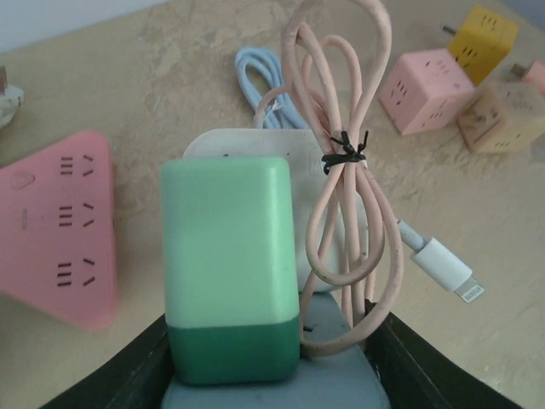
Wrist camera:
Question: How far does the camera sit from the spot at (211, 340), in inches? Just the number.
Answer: 2.7

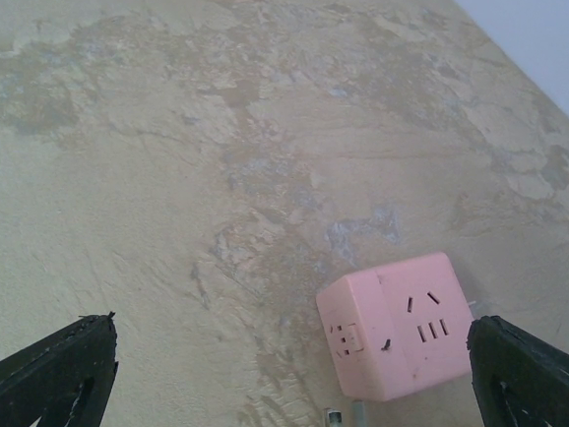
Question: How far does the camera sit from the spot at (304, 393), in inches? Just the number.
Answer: 8.6

